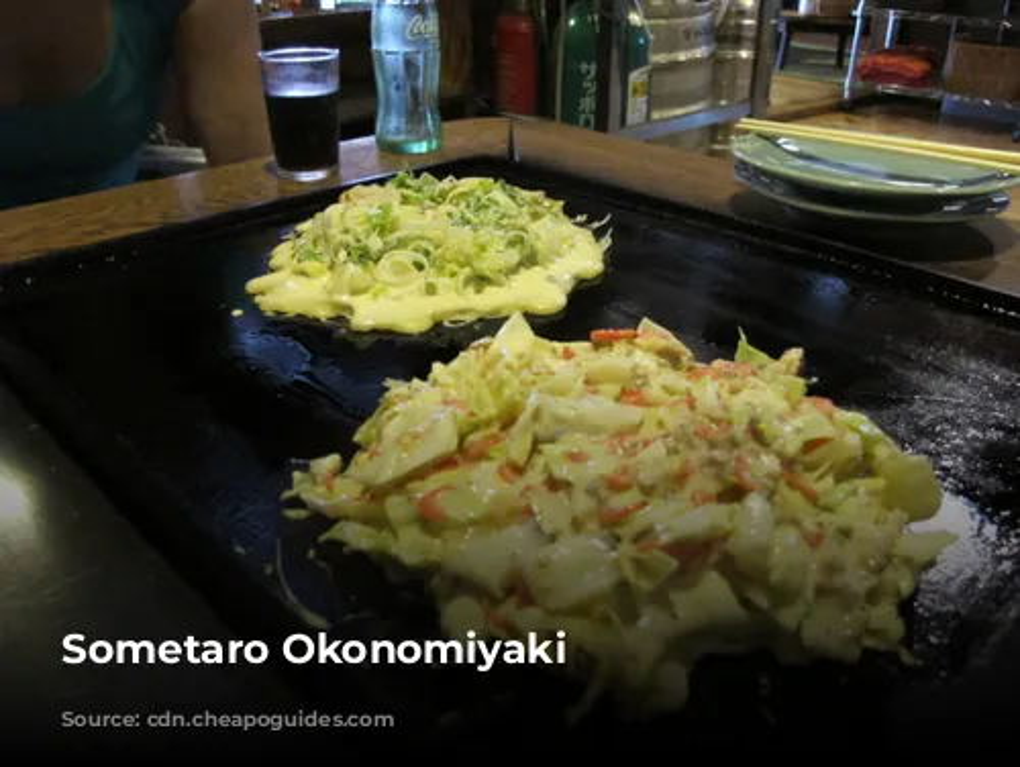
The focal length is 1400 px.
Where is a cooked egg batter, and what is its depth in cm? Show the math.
Position in the image: (431, 256)
Edge pixels: (247, 288), (606, 239)
Span in pixels = sqrt((606 - 247)**2 + (288 - 239)**2) = 362 px
Physical span ~ 22.2 cm
Depth = focal length * physical span / span in pixels = 1400 * 22.2 / 362 = 85.9 cm
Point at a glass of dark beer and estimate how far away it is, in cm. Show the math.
Position in the image: (302, 111)
Edge pixels: (298, 47), (311, 180)
Span in pixels = sqrt((311 - 298)**2 + (180 - 47)**2) = 134 px
Physical span ~ 9.2 cm
Depth = focal length * physical span / span in pixels = 1400 * 9.2 / 134 = 96.1 cm
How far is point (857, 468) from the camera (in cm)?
65.2
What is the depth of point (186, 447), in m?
0.693
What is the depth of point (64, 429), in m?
0.684
